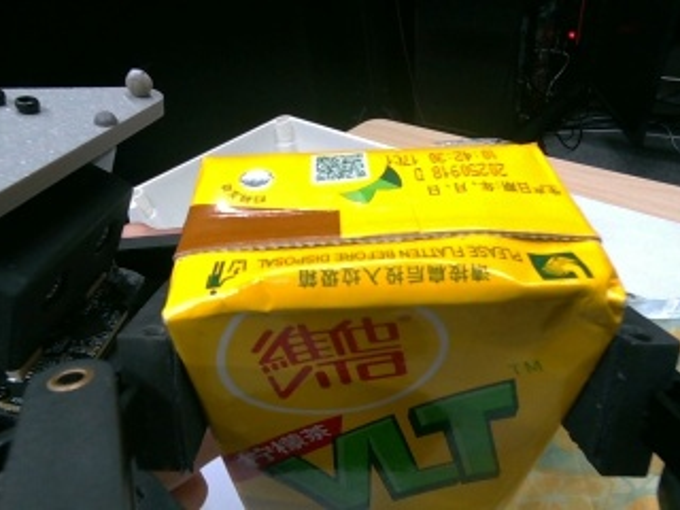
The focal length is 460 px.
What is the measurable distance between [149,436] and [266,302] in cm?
3.1

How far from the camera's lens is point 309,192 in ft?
0.252

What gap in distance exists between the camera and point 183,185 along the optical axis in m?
0.434

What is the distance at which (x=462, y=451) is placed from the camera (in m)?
0.082

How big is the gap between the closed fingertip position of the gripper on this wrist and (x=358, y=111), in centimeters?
155.6

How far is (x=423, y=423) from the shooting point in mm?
77

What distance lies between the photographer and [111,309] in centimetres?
11.0

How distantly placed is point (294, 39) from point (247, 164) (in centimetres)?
156.3

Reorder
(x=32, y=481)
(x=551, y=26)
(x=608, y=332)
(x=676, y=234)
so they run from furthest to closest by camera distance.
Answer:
(x=551, y=26), (x=676, y=234), (x=608, y=332), (x=32, y=481)

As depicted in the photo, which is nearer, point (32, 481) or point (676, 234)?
point (32, 481)

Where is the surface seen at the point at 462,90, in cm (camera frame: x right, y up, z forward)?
(40.9, 55.3, 155.5)

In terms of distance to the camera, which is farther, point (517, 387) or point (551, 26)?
point (551, 26)

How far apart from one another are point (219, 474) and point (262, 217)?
252mm

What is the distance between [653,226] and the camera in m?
0.387

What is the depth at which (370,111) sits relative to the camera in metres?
1.560

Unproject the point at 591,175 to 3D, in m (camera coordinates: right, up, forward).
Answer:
(0.262, 0.083, 0.483)

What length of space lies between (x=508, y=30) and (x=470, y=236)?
1584 mm

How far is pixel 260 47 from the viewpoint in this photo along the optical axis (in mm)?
1407

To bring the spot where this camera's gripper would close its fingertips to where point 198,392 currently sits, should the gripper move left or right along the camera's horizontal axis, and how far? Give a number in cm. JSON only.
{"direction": "left", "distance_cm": 2.9}

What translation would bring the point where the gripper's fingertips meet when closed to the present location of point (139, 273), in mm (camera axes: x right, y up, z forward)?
(-63, 1, 16)

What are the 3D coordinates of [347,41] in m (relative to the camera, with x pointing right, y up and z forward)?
(0.023, 0.676, 1.457)

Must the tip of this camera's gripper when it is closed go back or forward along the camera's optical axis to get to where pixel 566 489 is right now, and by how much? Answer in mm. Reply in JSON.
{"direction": "forward", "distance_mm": 93}

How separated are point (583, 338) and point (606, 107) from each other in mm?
1934

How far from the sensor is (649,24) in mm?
1383

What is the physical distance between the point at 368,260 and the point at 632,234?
39.8 cm

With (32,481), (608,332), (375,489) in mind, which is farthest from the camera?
(375,489)
